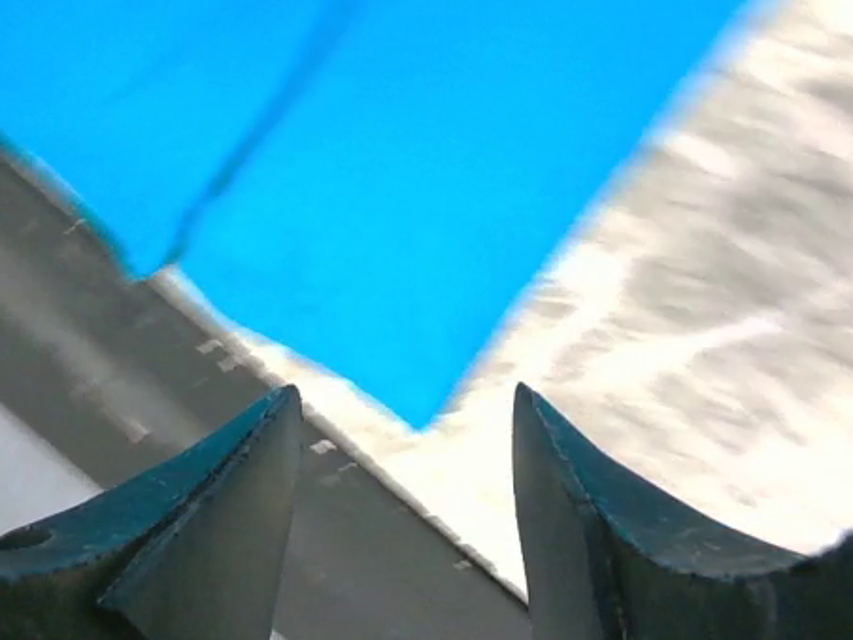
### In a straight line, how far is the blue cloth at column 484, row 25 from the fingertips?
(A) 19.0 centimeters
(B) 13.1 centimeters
B

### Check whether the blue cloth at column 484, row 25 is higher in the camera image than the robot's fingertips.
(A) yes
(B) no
A

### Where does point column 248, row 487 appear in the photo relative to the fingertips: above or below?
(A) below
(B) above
A

